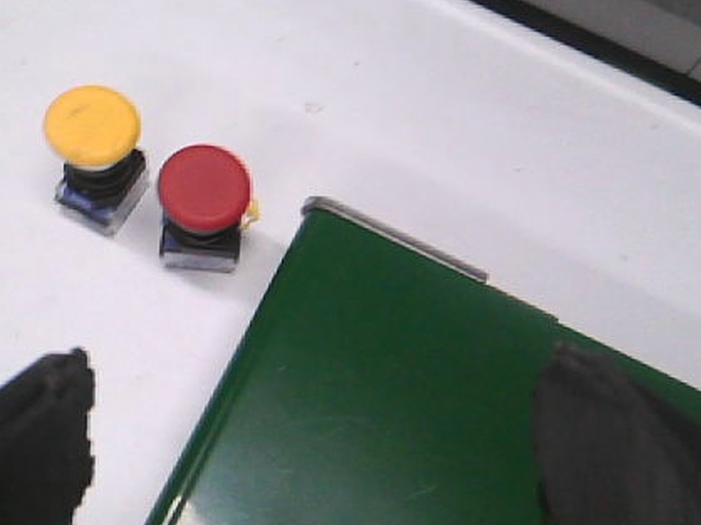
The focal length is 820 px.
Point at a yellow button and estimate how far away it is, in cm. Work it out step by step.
Position in the image: (89, 126)
Endpoints: (44, 126), (140, 126)
Size in pixels = 140 - 44 = 96 px
Physical size ≈ 3.7 cm
Distance = focal length * physical size / size in pixels = 820 * 3.7 / 96 = 31.6 cm
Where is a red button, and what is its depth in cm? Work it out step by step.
Position in the image: (205, 185)
Endpoints: (158, 189), (250, 189)
Size in pixels = 250 - 158 = 92 px
Physical size ≈ 3.7 cm
Distance = focal length * physical size / size in pixels = 820 * 3.7 / 92 = 33.0 cm
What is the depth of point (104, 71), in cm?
43.2
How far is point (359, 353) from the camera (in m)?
0.318
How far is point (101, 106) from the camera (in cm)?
33.9
